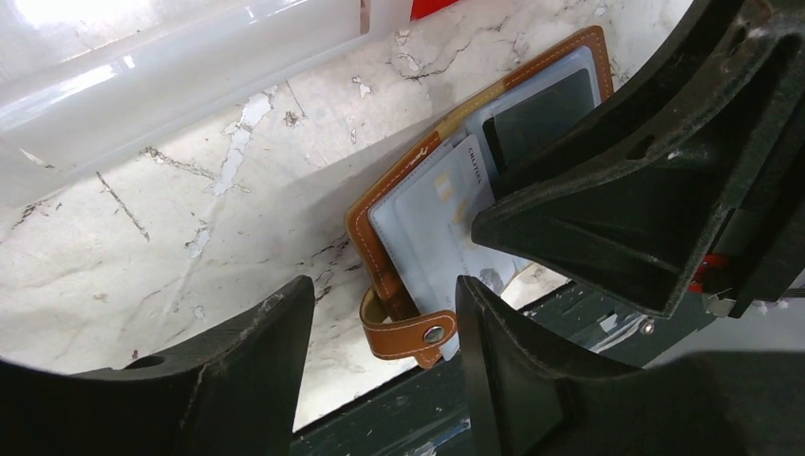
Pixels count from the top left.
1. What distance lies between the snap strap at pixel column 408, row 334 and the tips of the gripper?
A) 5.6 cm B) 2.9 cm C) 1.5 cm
B)
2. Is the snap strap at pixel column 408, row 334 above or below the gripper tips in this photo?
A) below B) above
A)
